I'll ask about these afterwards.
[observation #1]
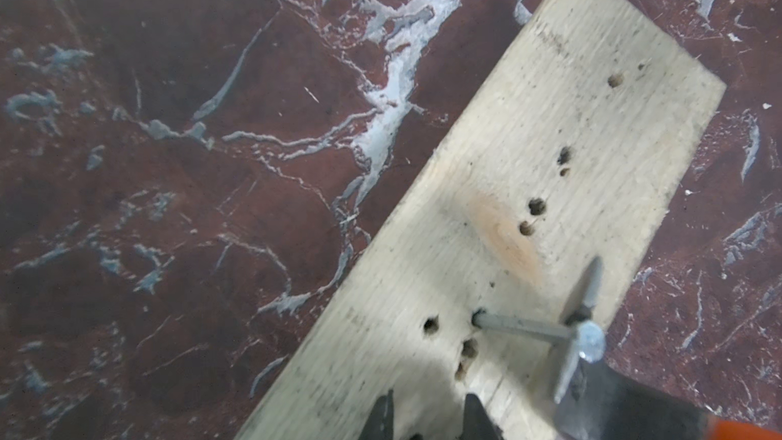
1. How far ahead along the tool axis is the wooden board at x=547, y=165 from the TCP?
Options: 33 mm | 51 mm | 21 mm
51 mm
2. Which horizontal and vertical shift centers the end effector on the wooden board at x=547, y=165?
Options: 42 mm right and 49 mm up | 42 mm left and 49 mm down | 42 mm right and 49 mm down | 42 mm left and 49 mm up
42 mm right and 49 mm up
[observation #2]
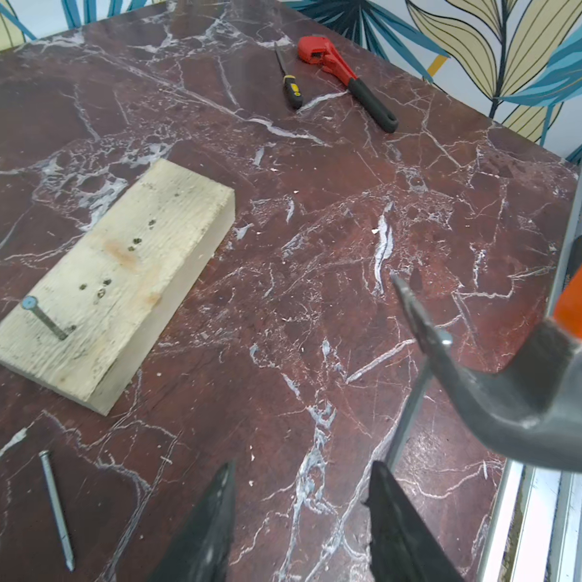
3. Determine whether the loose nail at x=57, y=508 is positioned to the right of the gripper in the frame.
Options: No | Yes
No
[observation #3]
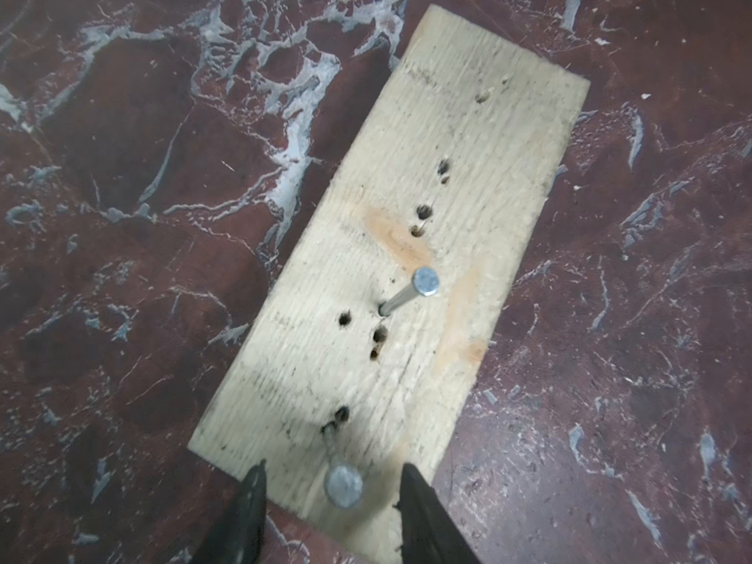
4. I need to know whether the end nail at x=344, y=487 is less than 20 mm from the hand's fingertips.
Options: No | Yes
No
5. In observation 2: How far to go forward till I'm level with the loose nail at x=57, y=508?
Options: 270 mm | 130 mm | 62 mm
62 mm
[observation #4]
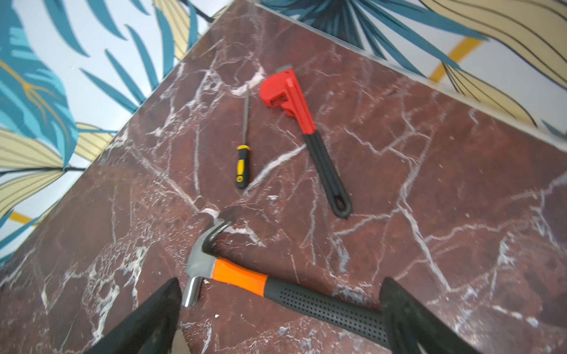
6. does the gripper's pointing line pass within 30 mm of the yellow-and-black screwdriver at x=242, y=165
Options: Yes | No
No
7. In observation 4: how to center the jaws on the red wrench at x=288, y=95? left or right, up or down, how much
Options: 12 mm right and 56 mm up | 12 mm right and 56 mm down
12 mm right and 56 mm up
